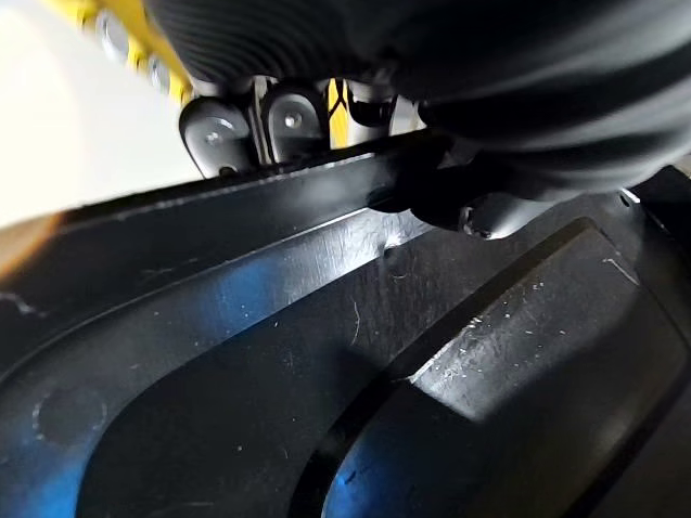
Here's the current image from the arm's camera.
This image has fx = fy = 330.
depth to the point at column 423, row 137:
6.7 centimeters
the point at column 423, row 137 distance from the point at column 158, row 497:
9.4 centimeters
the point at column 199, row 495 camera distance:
7.1 centimeters
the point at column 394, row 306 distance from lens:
13.0 centimeters
